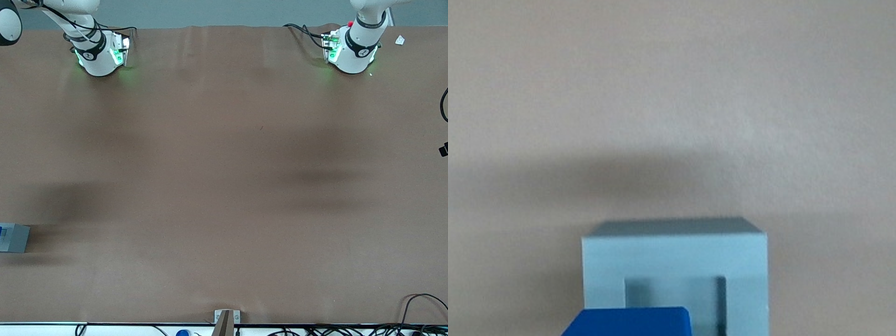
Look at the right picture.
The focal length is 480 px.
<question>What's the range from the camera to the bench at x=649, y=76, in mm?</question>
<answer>314 mm</answer>
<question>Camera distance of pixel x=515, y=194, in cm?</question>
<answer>31.1 cm</answer>
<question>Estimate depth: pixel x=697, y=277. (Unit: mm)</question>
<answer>234 mm</answer>
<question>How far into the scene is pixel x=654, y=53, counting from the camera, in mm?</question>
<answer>314 mm</answer>
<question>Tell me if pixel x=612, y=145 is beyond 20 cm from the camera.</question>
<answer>Yes</answer>
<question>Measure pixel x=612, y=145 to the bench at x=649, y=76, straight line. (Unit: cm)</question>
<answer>5.1 cm</answer>
